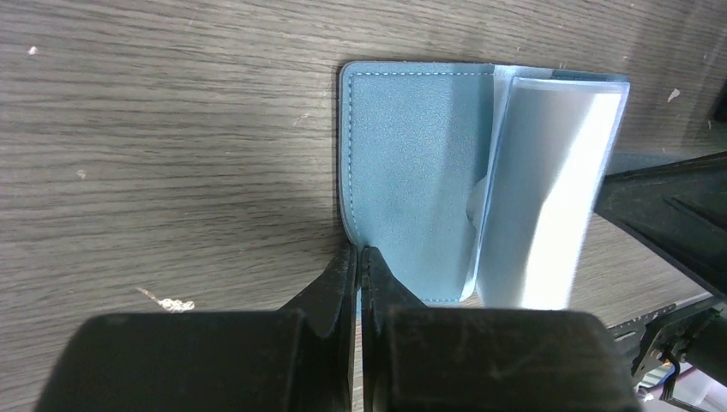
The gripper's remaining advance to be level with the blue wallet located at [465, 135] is 33 millimeters.
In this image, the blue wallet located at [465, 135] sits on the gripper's right.
